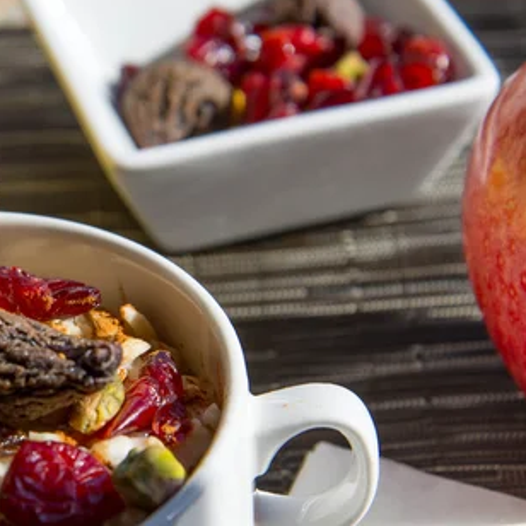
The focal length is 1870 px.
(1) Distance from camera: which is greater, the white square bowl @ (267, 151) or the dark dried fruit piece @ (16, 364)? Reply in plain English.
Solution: My answer is the white square bowl.
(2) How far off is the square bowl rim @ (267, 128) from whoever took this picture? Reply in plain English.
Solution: I'd say 438 mm.
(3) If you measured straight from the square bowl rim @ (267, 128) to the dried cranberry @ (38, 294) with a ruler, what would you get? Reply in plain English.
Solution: Roughly 109 mm.
